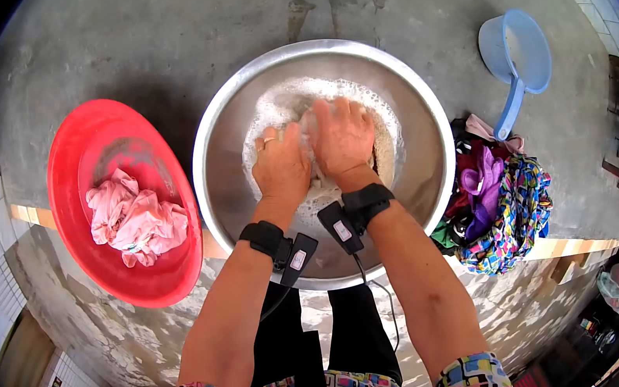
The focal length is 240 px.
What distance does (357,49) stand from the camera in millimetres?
230

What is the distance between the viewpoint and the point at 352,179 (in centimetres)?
29.1

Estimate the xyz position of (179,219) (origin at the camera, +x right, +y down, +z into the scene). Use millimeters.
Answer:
(-225, 40, 370)

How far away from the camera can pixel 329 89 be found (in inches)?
12.40

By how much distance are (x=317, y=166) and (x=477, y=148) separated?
27.4 centimetres

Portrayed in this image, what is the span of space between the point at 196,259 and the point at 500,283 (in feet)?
5.85

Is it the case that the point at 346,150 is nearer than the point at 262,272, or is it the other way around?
the point at 262,272

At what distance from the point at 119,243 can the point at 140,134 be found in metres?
0.21

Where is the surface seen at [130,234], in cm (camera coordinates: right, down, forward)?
(-30.7, 6.1, 32.3)

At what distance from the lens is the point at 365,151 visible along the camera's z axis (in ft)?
1.06

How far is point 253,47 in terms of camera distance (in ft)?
1.02

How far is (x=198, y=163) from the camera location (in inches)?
10.78

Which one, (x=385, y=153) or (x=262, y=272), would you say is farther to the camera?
(x=385, y=153)

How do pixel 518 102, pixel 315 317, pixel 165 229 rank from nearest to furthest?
pixel 518 102 < pixel 165 229 < pixel 315 317

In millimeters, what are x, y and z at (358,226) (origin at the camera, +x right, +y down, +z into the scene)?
(61, 41, 293)

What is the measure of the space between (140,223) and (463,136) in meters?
0.57

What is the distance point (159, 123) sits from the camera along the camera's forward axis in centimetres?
34.1

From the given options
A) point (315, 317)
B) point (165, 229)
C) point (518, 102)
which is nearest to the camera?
point (518, 102)

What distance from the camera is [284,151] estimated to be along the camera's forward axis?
0.31 metres

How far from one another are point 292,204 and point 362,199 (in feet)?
0.29

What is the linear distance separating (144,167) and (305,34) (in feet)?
1.09

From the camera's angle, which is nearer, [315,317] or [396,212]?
[396,212]

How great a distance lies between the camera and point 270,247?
273 millimetres
